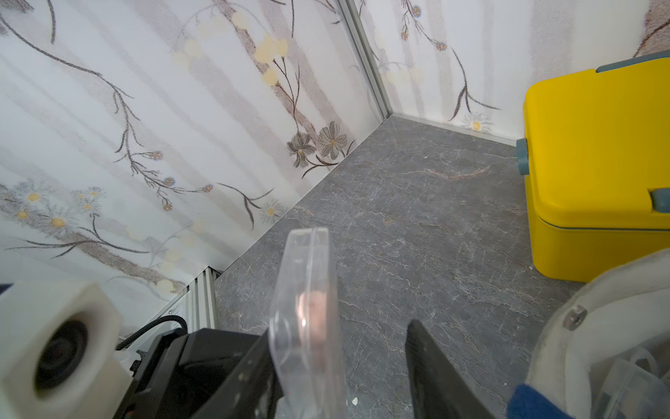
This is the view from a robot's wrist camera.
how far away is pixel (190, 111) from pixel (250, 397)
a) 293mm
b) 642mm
b

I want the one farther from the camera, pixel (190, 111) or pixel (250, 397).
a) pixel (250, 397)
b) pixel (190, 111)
b

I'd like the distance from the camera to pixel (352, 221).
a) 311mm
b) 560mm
b

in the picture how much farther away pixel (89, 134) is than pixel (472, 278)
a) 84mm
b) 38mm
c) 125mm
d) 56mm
c

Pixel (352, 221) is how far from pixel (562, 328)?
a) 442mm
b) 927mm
a

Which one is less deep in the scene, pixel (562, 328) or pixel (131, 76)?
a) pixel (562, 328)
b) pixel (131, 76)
a

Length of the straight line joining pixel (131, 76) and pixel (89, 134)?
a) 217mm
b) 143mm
b

